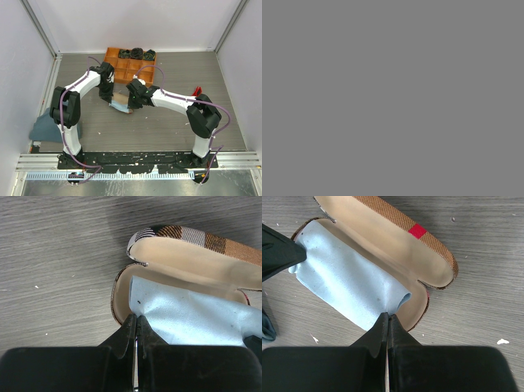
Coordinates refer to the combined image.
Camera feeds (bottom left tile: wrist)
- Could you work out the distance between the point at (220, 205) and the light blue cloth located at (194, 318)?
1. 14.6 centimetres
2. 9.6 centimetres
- 2.
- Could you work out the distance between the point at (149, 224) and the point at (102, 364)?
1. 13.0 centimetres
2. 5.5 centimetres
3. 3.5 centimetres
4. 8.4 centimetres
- 1.
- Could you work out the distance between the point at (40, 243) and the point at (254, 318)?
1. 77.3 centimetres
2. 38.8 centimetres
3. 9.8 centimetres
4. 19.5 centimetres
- 4.
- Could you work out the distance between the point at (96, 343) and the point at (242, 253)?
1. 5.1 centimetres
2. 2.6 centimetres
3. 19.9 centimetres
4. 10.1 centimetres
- 3.
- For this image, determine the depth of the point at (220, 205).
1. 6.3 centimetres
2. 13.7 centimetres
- 2.
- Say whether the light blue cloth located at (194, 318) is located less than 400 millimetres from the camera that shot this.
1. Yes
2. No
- 1.
